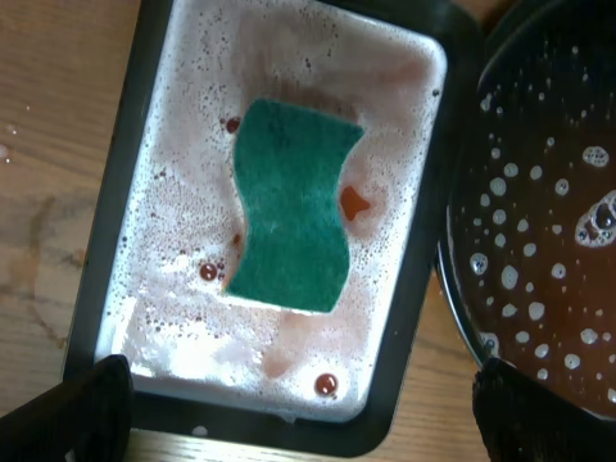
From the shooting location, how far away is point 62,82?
0.786ft

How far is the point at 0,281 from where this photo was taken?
0.797 ft

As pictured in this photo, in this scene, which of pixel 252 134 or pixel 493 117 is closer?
pixel 252 134

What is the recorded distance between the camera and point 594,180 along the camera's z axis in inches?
11.66

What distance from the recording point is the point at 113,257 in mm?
246

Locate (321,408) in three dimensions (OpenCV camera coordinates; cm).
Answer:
(0.9, 11.7, 27.4)

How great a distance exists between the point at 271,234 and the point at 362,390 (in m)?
0.13

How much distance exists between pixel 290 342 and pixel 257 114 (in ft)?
0.47

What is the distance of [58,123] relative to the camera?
0.24 metres

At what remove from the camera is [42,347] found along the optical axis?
250mm

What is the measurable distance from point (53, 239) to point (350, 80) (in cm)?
20.5

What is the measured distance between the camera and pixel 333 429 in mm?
272

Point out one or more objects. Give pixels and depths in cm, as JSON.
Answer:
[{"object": "small grey tray", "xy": [112, 181], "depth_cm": 24.0}, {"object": "teal sponge", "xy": [291, 207], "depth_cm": 23.7}, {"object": "black tray", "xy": [452, 275], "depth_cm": 28.0}]

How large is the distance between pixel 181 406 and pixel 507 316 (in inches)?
8.91

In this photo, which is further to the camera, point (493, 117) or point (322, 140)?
point (493, 117)

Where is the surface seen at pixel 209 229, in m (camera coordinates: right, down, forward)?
(-0.060, -0.001, 0.255)

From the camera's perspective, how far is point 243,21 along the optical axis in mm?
247
